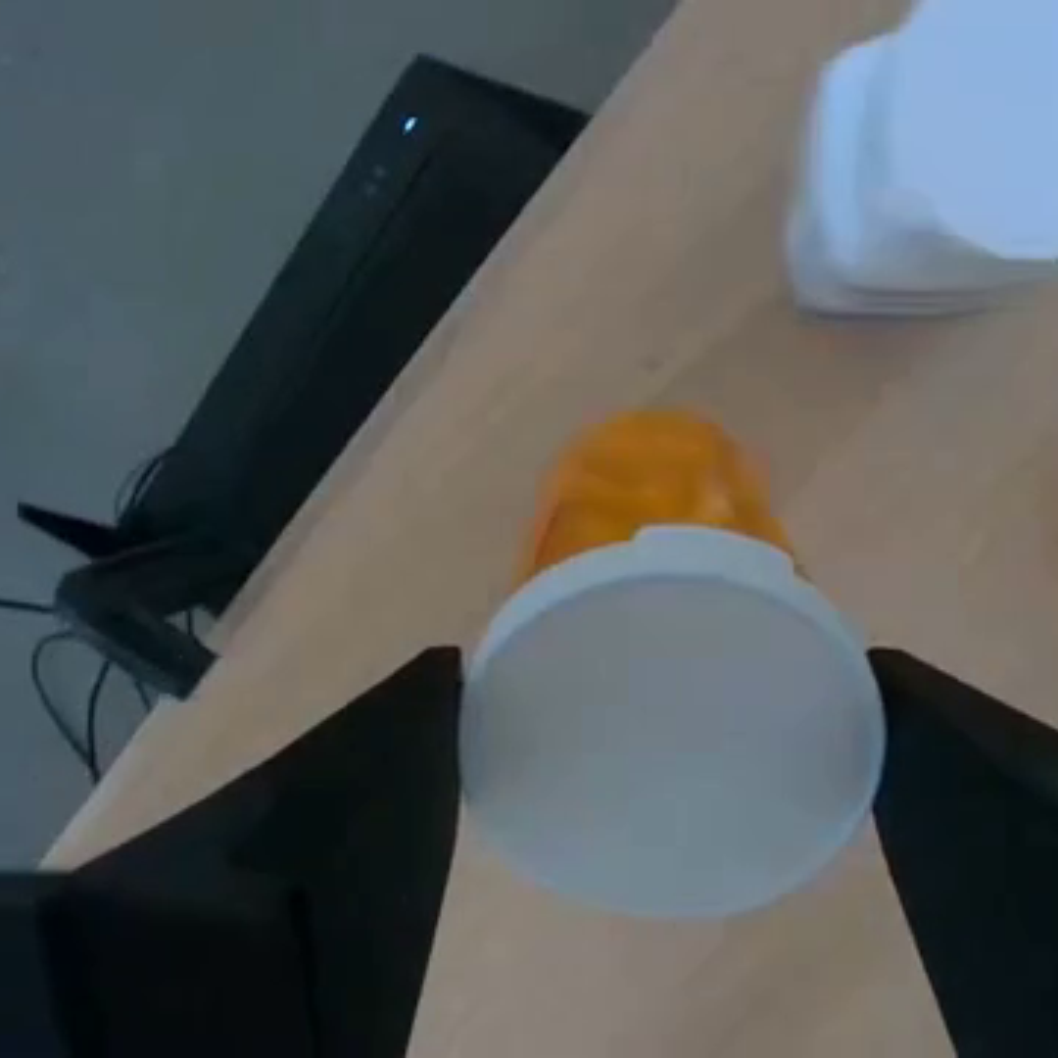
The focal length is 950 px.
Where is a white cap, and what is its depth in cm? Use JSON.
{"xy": [671, 736], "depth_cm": 9.5}
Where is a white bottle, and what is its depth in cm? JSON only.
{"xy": [1009, 130], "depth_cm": 11.0}
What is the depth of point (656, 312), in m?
0.200
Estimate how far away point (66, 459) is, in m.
1.292
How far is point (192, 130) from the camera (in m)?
1.210
